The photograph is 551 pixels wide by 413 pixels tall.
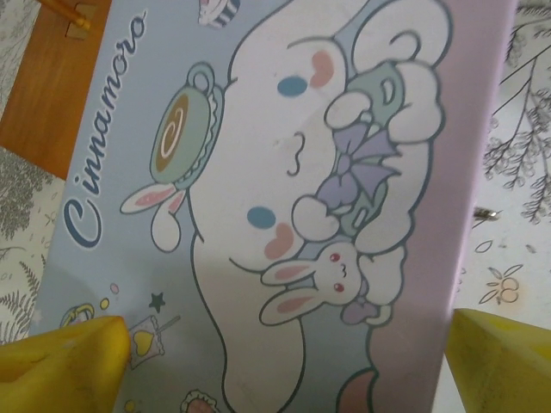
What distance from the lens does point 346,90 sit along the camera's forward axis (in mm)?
80

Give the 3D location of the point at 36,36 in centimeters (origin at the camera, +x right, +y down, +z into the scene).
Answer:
(-18.7, -13.2, 25.7)

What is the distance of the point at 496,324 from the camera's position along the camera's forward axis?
80mm

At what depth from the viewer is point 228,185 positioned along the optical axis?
0.296 feet

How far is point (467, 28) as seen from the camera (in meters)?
0.07

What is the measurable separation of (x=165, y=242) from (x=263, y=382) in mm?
46

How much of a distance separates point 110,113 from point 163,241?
4.9 centimetres

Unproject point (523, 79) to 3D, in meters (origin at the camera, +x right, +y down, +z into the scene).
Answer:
(0.094, -0.049, 0.128)

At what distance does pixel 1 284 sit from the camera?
0.27 meters

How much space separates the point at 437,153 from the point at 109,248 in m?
0.10

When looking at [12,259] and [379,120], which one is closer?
[379,120]

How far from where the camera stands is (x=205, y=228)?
91mm

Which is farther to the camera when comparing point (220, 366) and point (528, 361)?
point (220, 366)

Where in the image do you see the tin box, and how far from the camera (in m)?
[285, 172], 0.084 m

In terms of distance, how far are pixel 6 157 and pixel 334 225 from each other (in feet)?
1.07

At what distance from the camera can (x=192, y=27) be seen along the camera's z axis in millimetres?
101

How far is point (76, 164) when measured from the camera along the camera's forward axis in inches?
4.49

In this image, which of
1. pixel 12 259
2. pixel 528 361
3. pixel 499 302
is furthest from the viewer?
pixel 12 259
